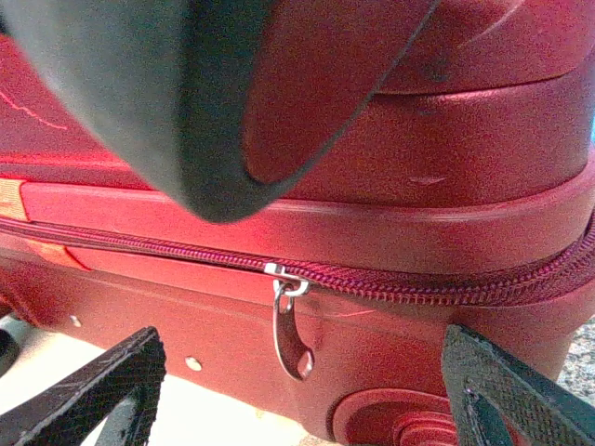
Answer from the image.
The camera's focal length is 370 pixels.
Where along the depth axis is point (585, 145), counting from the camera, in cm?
Point (585, 145) appears at a camera distance of 7.2 cm.
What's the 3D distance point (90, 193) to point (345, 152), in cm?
The direct distance between point (90, 193) and point (345, 152) works out to 9.4 cm.
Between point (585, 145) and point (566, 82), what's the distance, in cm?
As the crow flies, point (585, 145) to point (566, 82) is 1.7 cm.
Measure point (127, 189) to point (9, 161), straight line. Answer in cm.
distance from point (127, 189) to point (9, 161) is roughly 5.9 cm
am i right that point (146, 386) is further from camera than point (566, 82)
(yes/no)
Yes.
